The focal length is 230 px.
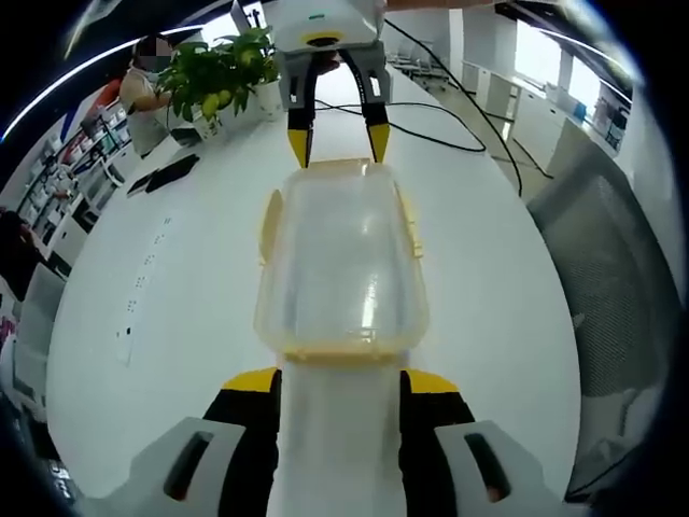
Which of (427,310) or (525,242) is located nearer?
(427,310)

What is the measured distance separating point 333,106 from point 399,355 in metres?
0.61

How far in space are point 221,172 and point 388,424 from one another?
46.7cm

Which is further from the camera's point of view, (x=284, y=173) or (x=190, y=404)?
(x=284, y=173)

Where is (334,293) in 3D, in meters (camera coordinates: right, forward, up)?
(-0.007, 0.210, -0.024)

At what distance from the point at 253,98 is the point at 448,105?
352.2cm

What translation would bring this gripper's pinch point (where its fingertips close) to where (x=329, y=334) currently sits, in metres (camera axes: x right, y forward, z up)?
(-0.007, 0.066, -0.007)

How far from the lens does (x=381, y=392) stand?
0.16 meters

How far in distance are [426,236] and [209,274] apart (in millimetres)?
259

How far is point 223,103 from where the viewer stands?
1.199 ft

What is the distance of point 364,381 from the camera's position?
168 millimetres

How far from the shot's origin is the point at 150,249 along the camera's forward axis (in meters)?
0.29

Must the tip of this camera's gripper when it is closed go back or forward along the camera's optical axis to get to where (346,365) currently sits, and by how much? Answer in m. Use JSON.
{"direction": "forward", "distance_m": 0.053}

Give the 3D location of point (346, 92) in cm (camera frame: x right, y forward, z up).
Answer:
(1.6, 58.2, 57.0)

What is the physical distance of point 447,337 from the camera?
0.18 meters

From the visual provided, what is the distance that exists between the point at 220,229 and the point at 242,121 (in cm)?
39.3

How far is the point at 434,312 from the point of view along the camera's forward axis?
0.639ft

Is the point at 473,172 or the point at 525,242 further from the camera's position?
the point at 473,172

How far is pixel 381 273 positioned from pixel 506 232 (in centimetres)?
18.2

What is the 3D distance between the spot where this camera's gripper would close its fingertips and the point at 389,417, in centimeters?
8.4

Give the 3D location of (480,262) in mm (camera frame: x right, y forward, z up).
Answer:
(153, 216, 5)

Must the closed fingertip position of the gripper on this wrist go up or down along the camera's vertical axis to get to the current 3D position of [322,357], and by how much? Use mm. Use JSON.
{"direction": "down", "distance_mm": 25}

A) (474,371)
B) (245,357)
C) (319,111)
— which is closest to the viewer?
(474,371)

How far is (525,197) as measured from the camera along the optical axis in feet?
4.65

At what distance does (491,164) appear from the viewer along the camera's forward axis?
316mm

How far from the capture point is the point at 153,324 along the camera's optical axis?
8.39 inches

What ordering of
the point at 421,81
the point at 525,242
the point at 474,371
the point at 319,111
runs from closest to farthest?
the point at 474,371
the point at 525,242
the point at 319,111
the point at 421,81
